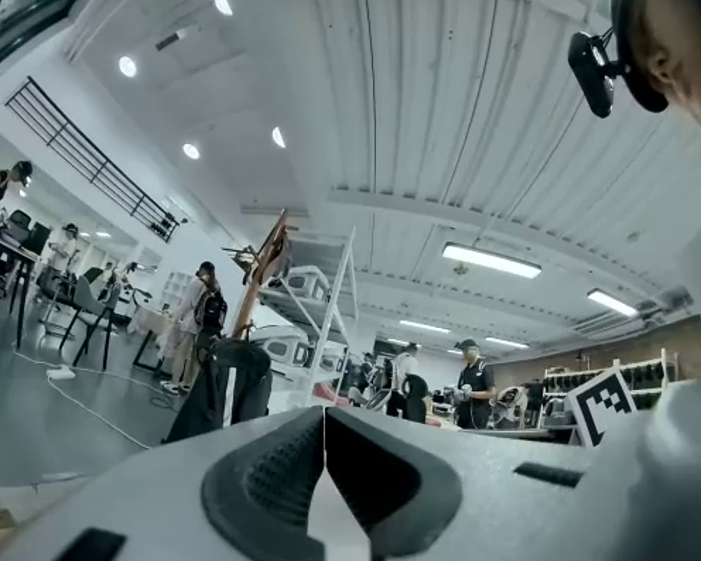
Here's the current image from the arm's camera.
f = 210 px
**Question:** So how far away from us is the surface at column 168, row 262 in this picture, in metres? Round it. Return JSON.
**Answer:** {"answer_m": 4.6}

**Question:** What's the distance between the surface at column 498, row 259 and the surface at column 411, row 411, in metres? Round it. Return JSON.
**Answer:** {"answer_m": 1.8}

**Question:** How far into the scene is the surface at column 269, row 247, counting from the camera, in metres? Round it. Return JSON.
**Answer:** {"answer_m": 0.9}

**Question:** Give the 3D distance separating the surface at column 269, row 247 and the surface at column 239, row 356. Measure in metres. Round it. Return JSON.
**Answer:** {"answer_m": 0.5}

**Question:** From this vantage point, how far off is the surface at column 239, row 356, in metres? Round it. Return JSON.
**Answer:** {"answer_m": 0.7}

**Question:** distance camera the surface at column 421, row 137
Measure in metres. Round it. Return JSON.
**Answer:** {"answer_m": 1.6}

